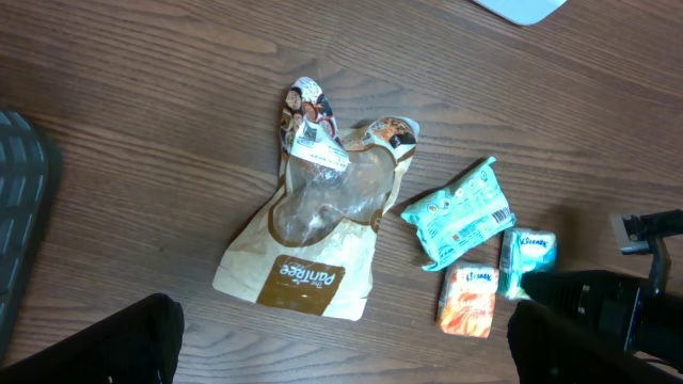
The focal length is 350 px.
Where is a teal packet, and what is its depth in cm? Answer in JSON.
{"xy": [461, 214], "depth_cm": 35.2}
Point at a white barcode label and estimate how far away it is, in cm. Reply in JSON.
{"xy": [314, 147], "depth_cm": 29.0}
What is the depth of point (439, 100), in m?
0.366
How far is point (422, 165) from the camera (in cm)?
36.8
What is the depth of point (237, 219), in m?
0.339
